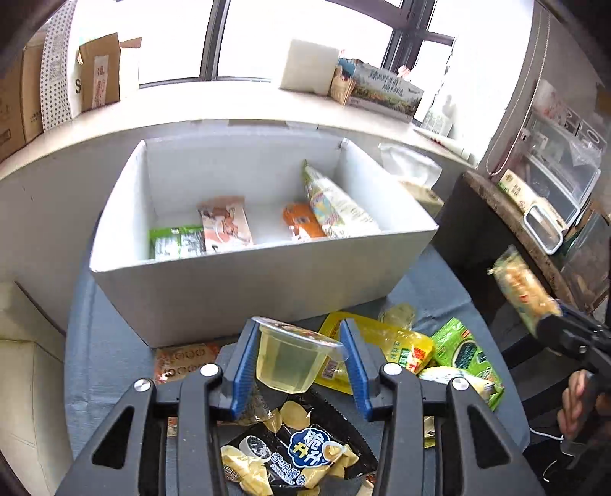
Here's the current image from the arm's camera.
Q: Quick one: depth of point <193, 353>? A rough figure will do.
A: ~0.18 m
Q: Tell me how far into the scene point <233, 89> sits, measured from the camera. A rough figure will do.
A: ~0.46 m
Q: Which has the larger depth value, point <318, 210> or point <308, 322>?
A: point <318, 210>
